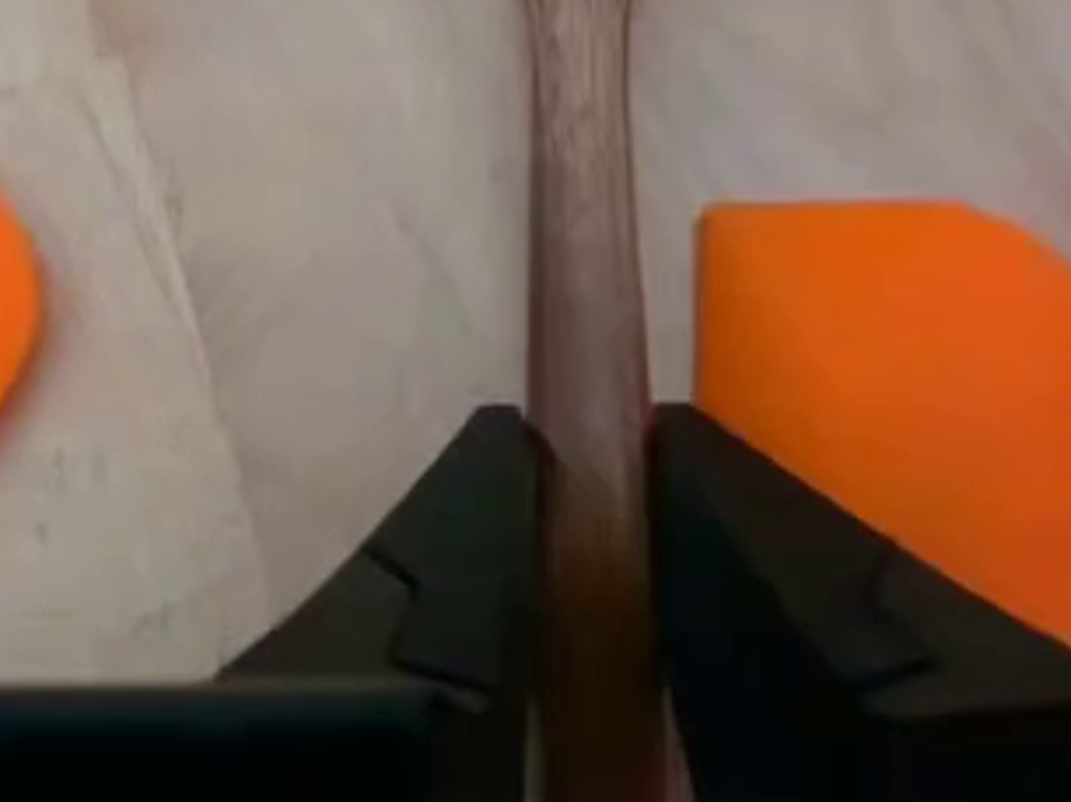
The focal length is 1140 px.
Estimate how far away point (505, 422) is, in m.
0.102
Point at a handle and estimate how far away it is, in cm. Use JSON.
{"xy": [600, 719], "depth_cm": 9.4}
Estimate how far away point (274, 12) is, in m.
0.133
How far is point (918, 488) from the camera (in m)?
0.104
